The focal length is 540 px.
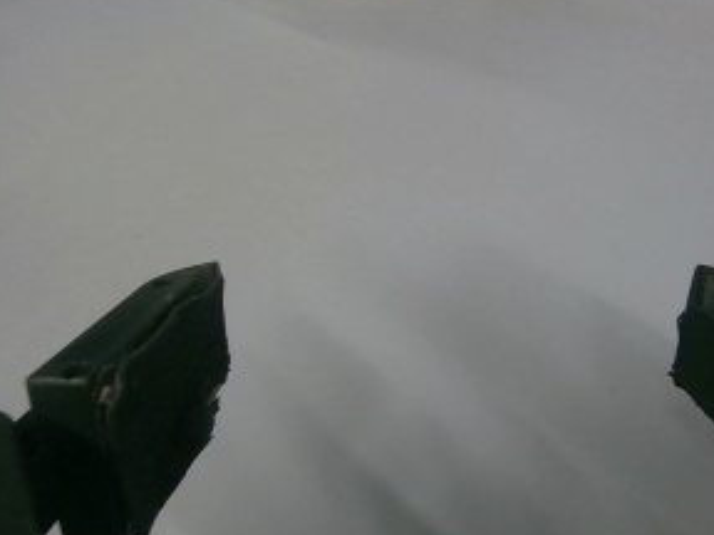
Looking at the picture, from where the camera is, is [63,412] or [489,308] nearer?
[63,412]

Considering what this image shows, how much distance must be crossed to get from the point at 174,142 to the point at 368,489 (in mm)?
167

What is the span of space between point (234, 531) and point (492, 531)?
0.195 ft

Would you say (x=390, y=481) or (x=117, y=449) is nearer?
(x=117, y=449)

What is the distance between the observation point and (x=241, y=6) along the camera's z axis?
302 mm

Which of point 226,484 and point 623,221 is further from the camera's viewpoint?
point 623,221

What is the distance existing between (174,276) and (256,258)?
0.095 m

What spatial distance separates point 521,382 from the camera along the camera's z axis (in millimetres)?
136

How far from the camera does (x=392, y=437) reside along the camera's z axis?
13.4cm

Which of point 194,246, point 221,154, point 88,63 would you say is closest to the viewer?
point 194,246

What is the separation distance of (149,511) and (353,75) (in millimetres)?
206

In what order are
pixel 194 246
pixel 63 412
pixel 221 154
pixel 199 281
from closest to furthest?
pixel 63 412, pixel 199 281, pixel 194 246, pixel 221 154

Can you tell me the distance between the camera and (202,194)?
0.677 feet

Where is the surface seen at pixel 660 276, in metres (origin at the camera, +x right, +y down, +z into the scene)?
(0.086, 0.002, 0.147)

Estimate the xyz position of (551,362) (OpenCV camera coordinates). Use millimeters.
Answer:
(51, 25, 137)

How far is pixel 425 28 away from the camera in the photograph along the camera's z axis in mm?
253

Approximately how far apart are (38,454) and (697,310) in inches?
3.73

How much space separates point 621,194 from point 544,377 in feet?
0.235

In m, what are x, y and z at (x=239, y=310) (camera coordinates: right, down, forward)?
(-0.036, 0.013, 0.169)

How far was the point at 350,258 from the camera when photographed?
17.3cm

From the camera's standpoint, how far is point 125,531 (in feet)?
0.223

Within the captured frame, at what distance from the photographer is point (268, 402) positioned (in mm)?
147

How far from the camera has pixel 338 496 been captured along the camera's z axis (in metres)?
0.128
